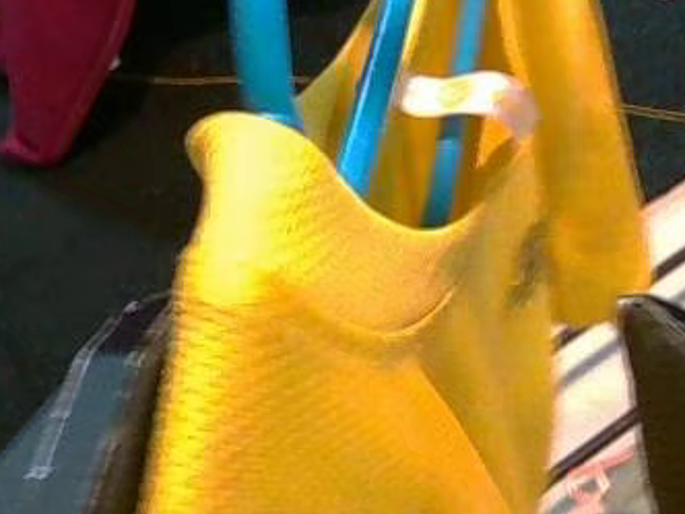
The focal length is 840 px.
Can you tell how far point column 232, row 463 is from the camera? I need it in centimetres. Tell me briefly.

I'd estimate 7.1 cm.

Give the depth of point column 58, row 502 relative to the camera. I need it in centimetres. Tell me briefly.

The camera is 7.1 cm from point column 58, row 502.

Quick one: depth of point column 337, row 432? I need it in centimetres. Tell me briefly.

It's roughly 8.0 cm from the lens.

